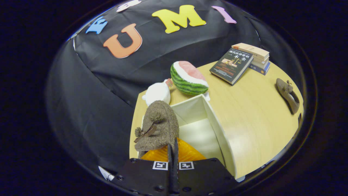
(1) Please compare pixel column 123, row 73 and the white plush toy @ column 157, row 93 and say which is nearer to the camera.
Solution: Should be the white plush toy @ column 157, row 93.
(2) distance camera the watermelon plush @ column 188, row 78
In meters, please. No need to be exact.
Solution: It's 0.37 m away.
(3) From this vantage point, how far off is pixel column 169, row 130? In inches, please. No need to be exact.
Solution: Looks like 5 in.
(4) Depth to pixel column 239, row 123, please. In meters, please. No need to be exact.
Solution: 0.26 m.
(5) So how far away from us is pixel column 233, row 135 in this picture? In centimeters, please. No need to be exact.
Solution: The depth is 24 cm.
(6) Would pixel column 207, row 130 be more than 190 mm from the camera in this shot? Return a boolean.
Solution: true
